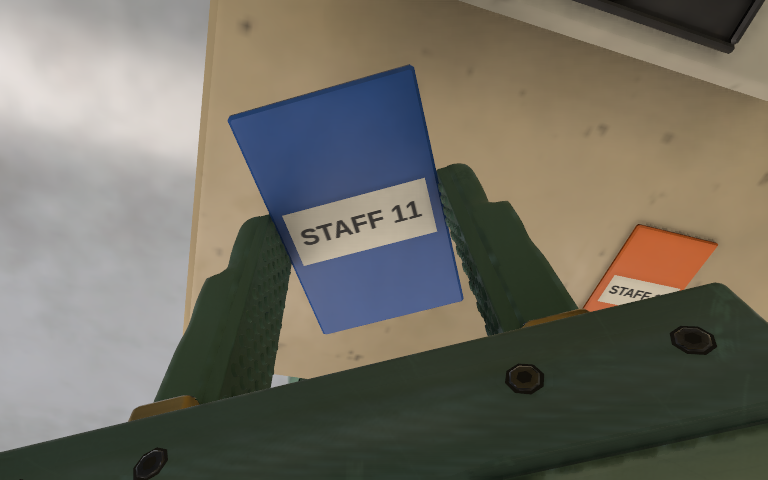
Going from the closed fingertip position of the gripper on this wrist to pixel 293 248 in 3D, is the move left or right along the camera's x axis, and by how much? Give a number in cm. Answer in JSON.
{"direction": "left", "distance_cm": 2.2}

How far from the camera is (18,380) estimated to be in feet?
4.882

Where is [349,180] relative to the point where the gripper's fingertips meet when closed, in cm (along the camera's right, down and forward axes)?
(-0.3, -1.1, -1.0)

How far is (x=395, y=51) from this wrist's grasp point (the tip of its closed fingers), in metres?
0.089

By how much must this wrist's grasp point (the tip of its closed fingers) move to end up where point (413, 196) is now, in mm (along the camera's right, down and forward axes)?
(17, -6, -7)

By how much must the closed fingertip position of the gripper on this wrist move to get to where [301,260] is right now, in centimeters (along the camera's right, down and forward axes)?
(-2.0, 1.4, 0.3)

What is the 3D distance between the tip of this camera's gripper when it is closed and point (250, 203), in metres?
0.102

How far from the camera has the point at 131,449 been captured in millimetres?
65

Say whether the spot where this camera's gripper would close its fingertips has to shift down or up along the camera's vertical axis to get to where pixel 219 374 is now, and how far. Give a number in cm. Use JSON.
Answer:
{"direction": "down", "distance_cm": 3.4}

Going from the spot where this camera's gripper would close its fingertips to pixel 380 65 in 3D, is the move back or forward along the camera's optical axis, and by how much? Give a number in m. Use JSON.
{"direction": "forward", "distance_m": 0.051}

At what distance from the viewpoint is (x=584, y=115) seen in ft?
0.726

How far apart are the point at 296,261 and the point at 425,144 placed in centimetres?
5.8

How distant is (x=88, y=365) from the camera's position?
58.02 inches

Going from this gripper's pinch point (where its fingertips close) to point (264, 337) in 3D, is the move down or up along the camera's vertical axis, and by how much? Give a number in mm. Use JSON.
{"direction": "down", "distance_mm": 32}

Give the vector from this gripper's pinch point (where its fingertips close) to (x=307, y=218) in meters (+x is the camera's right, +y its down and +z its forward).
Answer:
(-0.017, 0.001, -0.005)

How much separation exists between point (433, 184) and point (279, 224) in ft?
0.165

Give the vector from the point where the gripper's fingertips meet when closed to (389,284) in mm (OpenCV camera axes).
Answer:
(10, 23, 12)

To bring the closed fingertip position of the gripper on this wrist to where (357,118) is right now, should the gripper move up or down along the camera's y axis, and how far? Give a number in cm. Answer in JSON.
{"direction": "up", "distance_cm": 2.7}

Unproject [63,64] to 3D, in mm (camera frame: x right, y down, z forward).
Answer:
(-689, -378, 1002)

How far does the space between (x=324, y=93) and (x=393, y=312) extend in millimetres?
82
